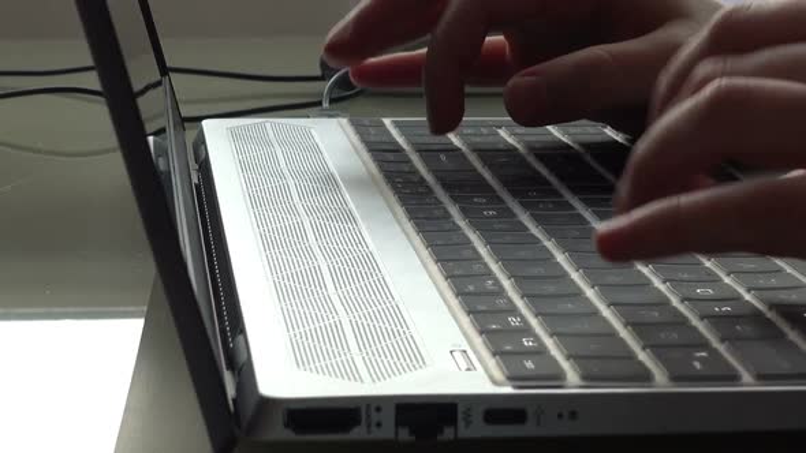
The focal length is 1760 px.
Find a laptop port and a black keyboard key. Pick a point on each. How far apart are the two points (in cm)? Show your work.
Laptop port: at (323, 420), depth: about 35.9 cm
Black keyboard key: at (696, 364), depth: about 37.7 cm
Gap in the image plane: about 8.0 cm
Depth gap = 37.7 - 35.9 = 1.8 cm
Total distance = sqrt(gap in the image plane^2 + depth gap^2) = sqrt(8.0^2 + 1.8^2) = 8.2 cm
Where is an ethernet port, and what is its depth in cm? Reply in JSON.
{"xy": [425, 422], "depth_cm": 36.1}
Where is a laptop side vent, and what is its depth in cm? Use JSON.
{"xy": [320, 261], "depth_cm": 43.5}
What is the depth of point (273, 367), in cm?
36.9
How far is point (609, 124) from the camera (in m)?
0.597
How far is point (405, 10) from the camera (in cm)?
60.4
